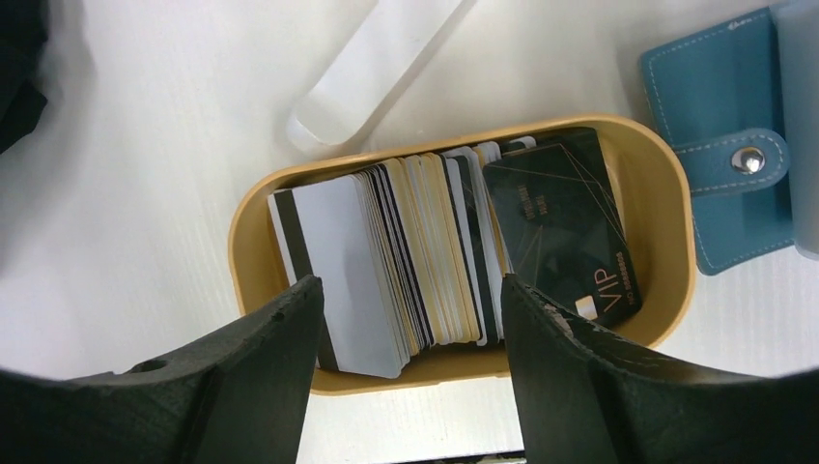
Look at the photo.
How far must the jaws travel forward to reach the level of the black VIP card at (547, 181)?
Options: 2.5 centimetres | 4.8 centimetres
4.8 centimetres
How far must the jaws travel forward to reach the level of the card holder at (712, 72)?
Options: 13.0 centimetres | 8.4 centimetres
8.4 centimetres
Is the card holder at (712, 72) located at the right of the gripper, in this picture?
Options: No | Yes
Yes
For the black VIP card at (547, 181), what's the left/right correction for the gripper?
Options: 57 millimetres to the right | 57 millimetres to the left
57 millimetres to the right
